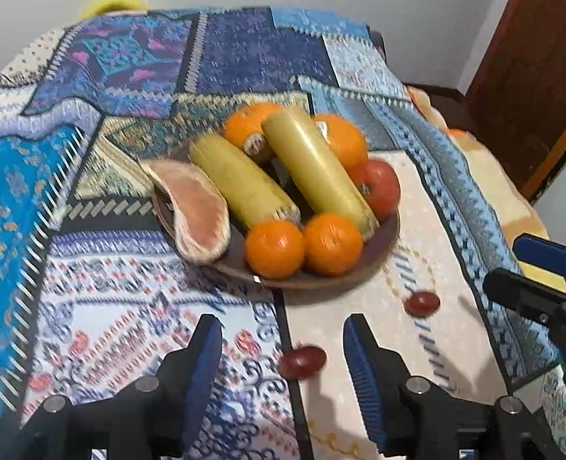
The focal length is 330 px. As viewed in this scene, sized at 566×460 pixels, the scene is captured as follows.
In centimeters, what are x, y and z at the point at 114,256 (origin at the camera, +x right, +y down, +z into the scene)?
(-11.5, 1.8, 20.0)

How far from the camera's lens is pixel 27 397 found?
12.9cm

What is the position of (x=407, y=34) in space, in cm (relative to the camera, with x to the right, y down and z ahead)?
(67.5, -107.1, 145.4)

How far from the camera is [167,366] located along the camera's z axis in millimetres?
84

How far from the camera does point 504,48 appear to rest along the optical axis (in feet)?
4.739

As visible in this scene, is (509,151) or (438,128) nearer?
(438,128)

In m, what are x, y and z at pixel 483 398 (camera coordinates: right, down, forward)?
(0.145, 0.121, 0.180)

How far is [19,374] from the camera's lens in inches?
5.36

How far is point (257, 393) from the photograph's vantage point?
168 millimetres

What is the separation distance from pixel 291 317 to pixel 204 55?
0.390m

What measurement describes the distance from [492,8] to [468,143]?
6.479ft

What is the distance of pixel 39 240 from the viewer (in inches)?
7.55

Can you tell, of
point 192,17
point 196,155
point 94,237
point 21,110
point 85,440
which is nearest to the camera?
point 85,440

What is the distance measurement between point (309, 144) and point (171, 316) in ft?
0.476

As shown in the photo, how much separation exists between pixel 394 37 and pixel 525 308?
177.7cm

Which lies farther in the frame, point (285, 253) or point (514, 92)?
point (514, 92)

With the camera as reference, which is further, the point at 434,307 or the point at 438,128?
the point at 438,128

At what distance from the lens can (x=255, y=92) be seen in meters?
0.373

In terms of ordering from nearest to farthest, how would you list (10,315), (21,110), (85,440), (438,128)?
(85,440), (10,315), (21,110), (438,128)

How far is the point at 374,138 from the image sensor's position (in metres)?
0.354

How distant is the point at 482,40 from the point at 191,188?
7.539ft

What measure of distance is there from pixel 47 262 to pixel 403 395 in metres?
0.231

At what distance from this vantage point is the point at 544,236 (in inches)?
12.58
